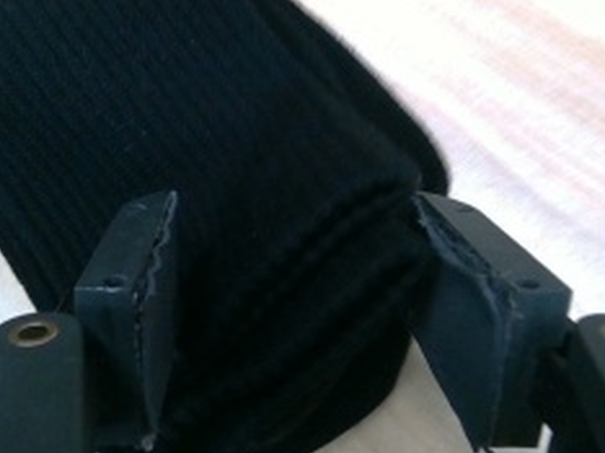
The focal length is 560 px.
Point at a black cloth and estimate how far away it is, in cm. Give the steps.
Pixel: (138, 76)
Edges: (9, 259), (368, 75)
Size in the image = √((368 − 9)² + (259 − 75)²) = 403 px
Physical size ≈ 9.0 cm
Distance = focal length × physical size / size in the image = 560 × 9.0 / 403 = 12.5 cm
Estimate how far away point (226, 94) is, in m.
0.113
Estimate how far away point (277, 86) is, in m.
0.112
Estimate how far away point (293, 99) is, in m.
0.110
